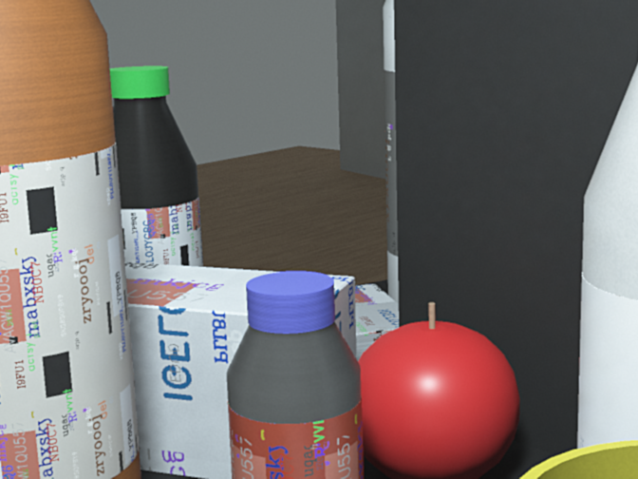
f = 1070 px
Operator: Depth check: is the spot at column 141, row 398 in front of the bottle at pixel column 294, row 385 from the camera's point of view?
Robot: no
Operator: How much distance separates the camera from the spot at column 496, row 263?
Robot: Its depth is about 18.3in.
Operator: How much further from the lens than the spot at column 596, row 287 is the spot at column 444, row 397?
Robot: Around 3.9in, I think.
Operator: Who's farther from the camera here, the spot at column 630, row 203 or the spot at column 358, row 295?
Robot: the spot at column 358, row 295
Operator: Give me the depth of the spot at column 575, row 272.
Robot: 17.1in or so.
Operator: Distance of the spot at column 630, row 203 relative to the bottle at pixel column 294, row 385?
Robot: Around 4.9in.
